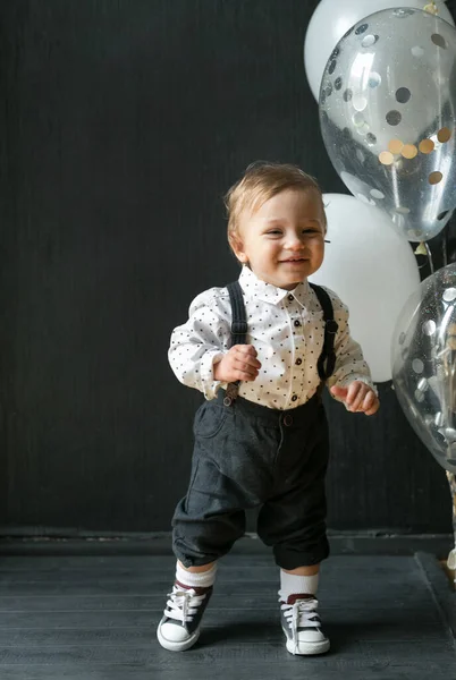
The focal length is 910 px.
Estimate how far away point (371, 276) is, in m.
1.609
